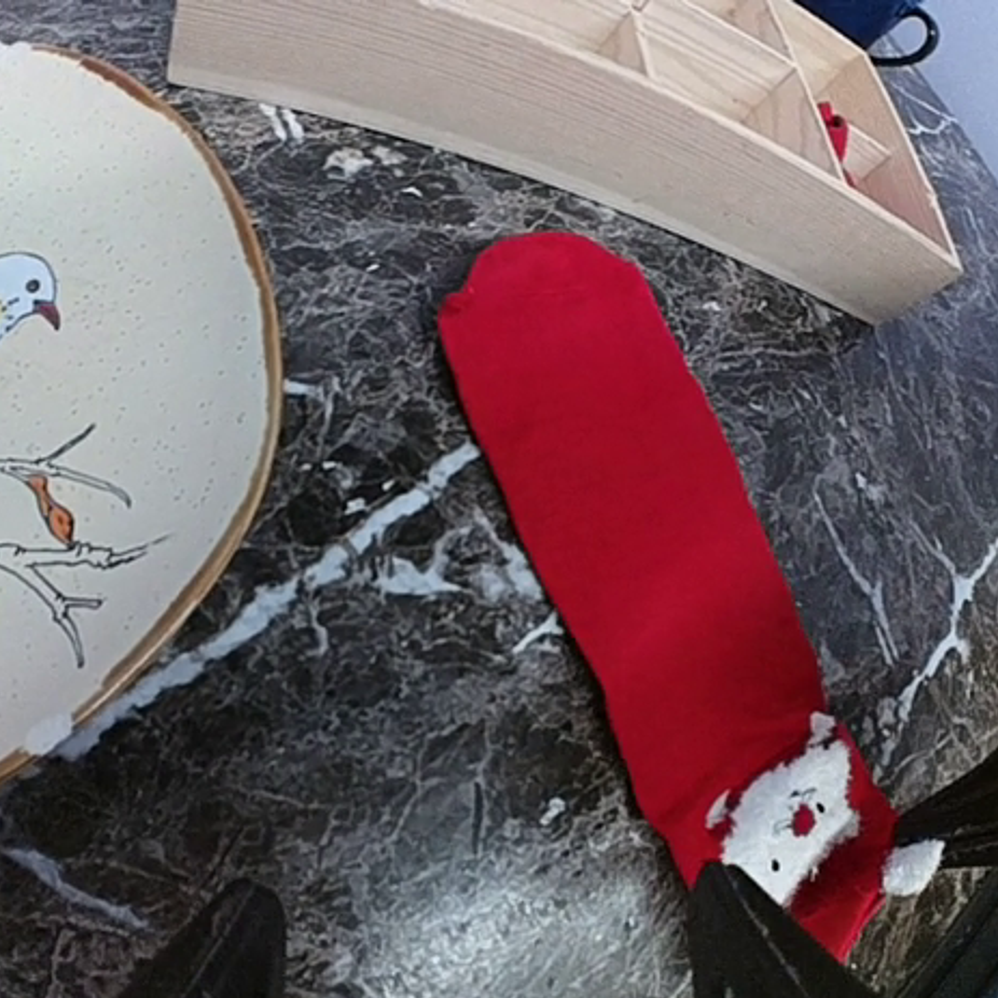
To place the plate seen at (42, 382) at the wooden divided tray seen at (664, 108), the robot would have to move it horizontally to the right in the image.
Moving the red fabric sock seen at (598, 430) over to the plate seen at (42, 382) requires a horizontal shift in the frame to the left.
Toward the wooden divided tray seen at (664, 108), the red fabric sock must move in the image in this vertical direction: up.
Along the image's vertical axis, the plate seen at (42, 382) is displaced from the wooden divided tray seen at (664, 108) in this direction: down.
